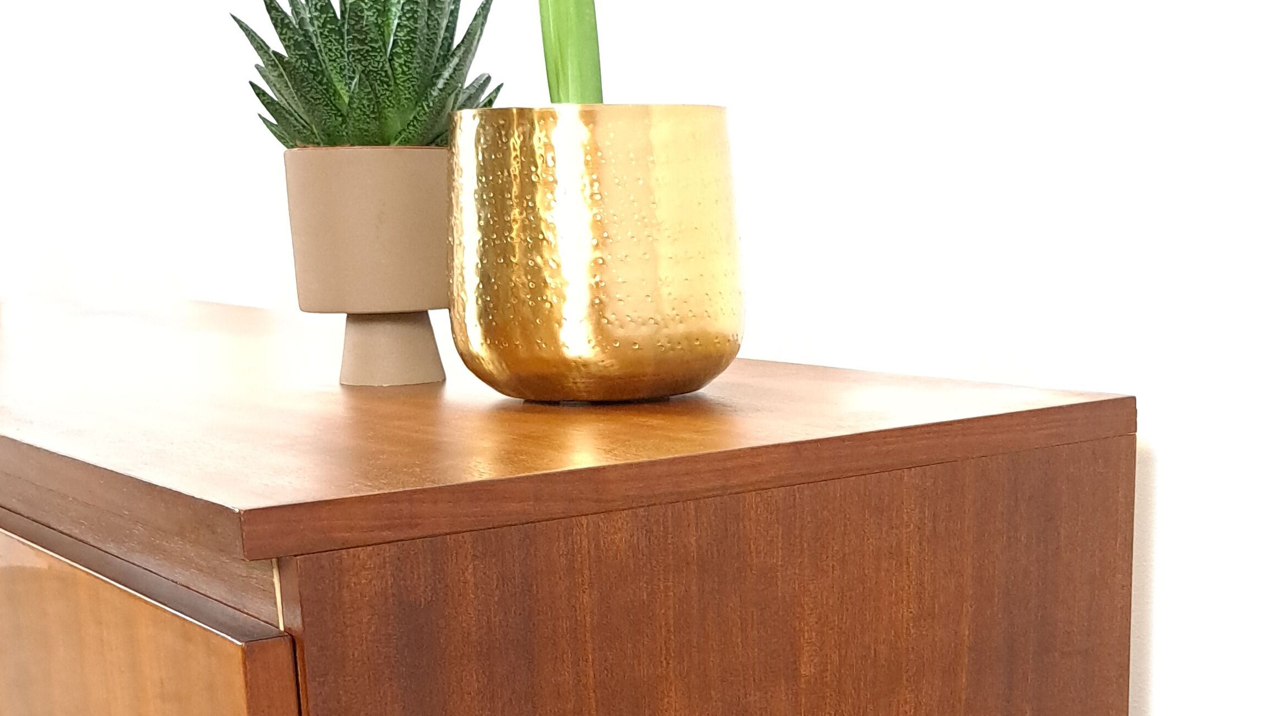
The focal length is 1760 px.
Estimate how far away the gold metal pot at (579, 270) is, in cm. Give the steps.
Opposite edges: (599, 103), (599, 400)
Physical span: about 15.6 cm
Span in pixels = 400 - 103 = 297 px
Depth = focal length * physical span / span in pixels = 1760 * 15.6 / 297 = 92.4 cm
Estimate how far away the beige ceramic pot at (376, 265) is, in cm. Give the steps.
Opposite edges: (366, 145), (366, 385)
Physical span: about 13.8 cm
Span in pixels = 385 - 145 = 240 px
Depth = focal length * physical span / span in pixels = 1760 * 13.8 / 240 = 101.2 cm
